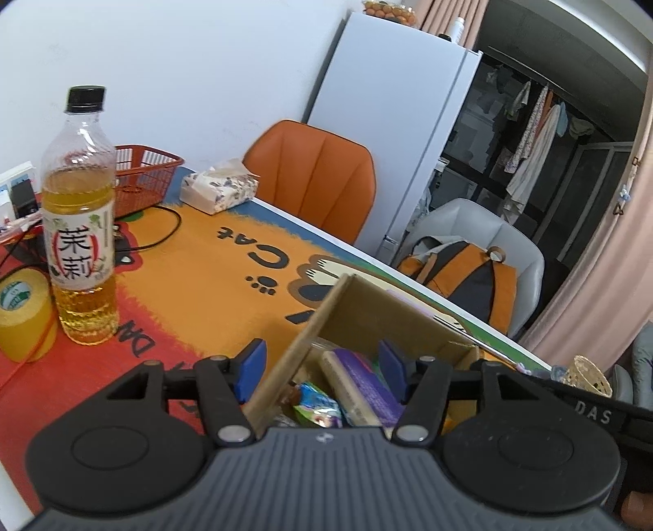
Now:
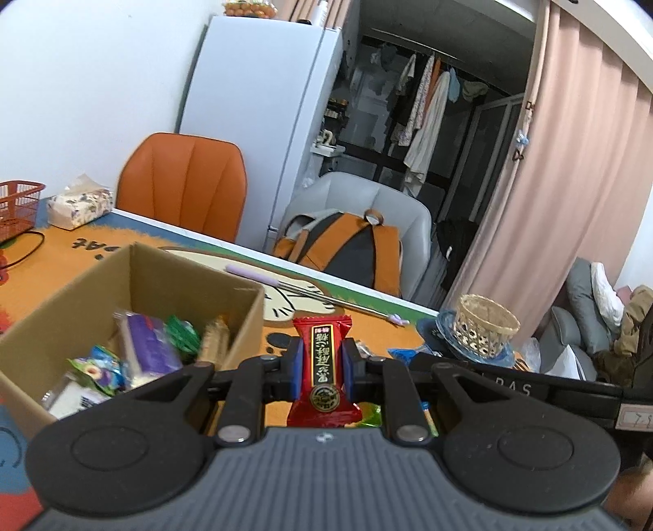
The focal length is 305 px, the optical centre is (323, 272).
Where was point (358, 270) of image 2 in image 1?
[477, 304]
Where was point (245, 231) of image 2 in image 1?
[363, 237]
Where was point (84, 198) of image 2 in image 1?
[229, 183]
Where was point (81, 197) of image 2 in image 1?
[225, 181]
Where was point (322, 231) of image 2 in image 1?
[450, 259]
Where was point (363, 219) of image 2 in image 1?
[486, 254]
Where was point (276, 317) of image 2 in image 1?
hidden
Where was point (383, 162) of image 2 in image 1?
[484, 183]
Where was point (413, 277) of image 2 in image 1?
[520, 319]
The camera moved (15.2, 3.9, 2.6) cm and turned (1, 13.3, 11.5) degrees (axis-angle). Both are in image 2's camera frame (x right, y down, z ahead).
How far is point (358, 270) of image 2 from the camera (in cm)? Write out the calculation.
Match in image 1: (477, 304)
Lens distortion: too large to triangulate
Estimated depth: about 78.5 cm
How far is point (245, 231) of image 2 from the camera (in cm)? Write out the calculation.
Match in image 1: (363, 237)
Lens distortion: small
Corrected for the turn = (363, 237) rotated by (-1, -13.3, -11.5) degrees = (285, 242)
Parallax in x = 285 - 245 = 40 px
Pixels from centre = 285 - 323 = -38 px
Depth = (focal length * move right - pixels from centre * move ahead) / parallax = (305 * 15.2 - (-38) * 2.6) / 40 = (4636 - (-98.8)) / 40 = 4734.8 / 40 = 118.4 cm
